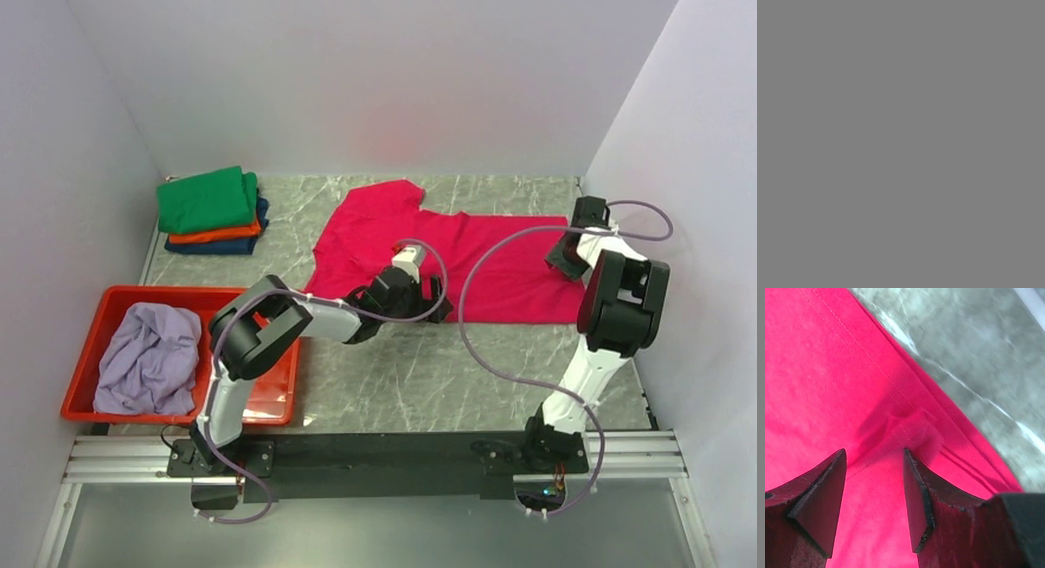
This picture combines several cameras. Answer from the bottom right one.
Prompt: the depth at the cloth near x=778, y=375, in centimeters?
Response: approx. 15.3 centimeters

Prompt: Checking alignment with the cloth near x=778, y=375: does the arm go left or right?
Response: left

